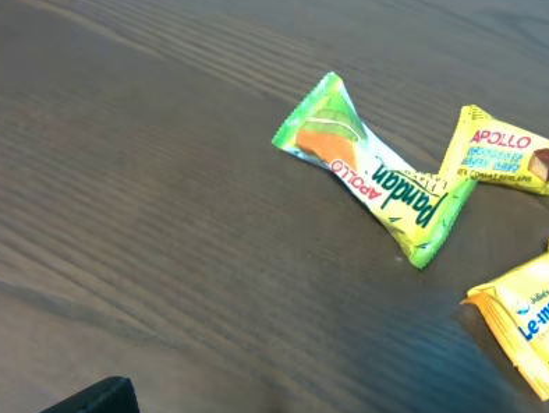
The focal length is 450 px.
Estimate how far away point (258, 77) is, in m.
0.331
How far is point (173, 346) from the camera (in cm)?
20.4
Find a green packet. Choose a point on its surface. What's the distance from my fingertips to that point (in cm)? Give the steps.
Where the fingertips would meet: at (338, 404), depth ≈ 9.5 cm
Green packet: at (414, 200), depth ≈ 24.0 cm
Forward = object depth − fingertip depth = 24.0 − 9.5 = 14.5 cm
Right of the fingertips ≈ 3.9 cm
Down from the fingertips ≈ -5.7 cm
Total distance = √(forward² + right² + down²) = √(14.5² + 3.9² + (-5.7)²) = 16.1 cm
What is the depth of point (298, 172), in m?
0.280
